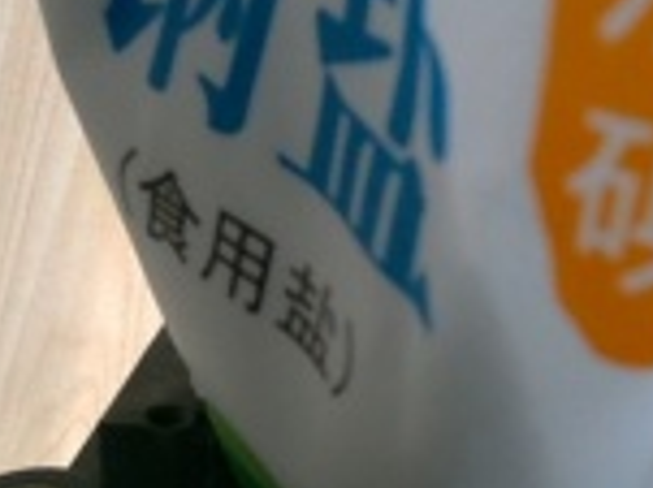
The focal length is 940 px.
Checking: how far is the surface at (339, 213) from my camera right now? approx. 0.060 m
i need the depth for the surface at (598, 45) approx. 0.051 m
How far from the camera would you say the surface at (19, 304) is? approx. 0.229 m
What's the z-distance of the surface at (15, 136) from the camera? approx. 0.211 m
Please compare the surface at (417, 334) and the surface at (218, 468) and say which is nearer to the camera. the surface at (417, 334)
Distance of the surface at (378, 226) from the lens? approx. 0.059 m
